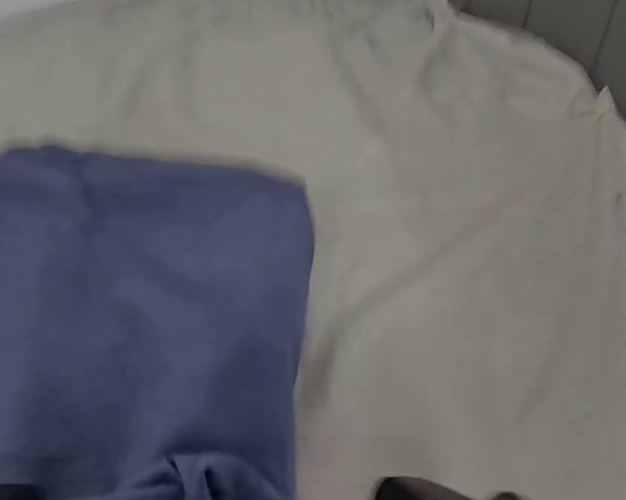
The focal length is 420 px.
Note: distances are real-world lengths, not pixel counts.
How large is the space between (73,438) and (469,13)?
2.699 ft

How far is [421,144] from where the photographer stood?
32.6 cm

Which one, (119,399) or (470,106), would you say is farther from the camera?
(470,106)

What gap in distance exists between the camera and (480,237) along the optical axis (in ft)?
0.87

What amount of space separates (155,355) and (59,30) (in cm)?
57.1

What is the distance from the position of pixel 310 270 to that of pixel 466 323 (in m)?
0.09

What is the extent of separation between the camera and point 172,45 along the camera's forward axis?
1.412 feet

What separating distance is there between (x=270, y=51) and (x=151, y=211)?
11.33 inches

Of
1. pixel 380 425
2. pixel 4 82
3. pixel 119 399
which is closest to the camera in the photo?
pixel 119 399

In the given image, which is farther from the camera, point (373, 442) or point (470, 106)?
point (470, 106)

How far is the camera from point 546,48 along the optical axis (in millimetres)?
489

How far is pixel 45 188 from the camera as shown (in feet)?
0.71

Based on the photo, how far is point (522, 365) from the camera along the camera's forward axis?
0.21m

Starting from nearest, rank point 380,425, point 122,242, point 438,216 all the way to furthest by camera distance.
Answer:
point 380,425 → point 122,242 → point 438,216

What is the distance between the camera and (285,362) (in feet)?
0.60

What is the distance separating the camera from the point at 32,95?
13.10 inches

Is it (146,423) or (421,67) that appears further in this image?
(421,67)

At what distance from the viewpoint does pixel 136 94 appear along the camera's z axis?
338 mm

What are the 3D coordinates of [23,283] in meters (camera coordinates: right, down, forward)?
(-0.145, 0.015, 0.179)

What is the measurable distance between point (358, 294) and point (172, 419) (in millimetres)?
113

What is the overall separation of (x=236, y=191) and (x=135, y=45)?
320 mm

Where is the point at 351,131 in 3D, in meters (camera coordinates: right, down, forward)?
(0.032, -0.091, 0.324)

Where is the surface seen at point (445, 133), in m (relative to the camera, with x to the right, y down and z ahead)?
(0.113, -0.097, 0.342)
